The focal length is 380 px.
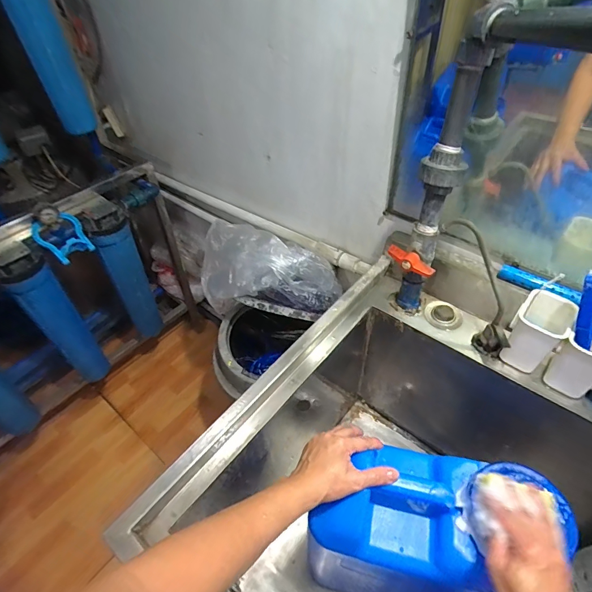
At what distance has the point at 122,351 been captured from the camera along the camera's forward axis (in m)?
1.66

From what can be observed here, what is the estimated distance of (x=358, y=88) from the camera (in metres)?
0.73

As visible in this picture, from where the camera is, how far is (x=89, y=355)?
1339mm

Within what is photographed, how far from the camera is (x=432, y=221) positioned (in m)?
0.65

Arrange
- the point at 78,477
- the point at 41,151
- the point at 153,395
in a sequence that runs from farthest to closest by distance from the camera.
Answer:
the point at 153,395 → the point at 78,477 → the point at 41,151

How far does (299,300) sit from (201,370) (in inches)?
38.67

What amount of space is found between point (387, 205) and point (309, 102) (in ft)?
0.97

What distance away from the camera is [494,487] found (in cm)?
46.1

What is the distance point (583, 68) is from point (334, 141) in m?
0.81

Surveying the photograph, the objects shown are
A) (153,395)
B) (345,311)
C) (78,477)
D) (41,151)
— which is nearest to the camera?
(345,311)

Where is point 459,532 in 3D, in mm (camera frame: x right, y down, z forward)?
(209, 303, 481)

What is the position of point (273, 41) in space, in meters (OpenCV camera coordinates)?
(-0.048, -0.549, 0.811)

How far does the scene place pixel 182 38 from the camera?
97.5cm

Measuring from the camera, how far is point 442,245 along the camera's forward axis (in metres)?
0.77

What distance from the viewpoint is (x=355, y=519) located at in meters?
0.49

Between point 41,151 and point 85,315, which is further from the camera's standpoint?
point 85,315

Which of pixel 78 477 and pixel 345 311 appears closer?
pixel 345 311

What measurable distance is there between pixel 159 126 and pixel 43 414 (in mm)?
1178

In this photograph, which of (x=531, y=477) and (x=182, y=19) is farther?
(x=182, y=19)

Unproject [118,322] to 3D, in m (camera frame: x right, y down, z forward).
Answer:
(-0.878, 0.133, 1.854)

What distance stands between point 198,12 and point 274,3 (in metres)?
0.25

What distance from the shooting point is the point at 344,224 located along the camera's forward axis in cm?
96.4

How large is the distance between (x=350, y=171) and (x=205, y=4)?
1.643 ft
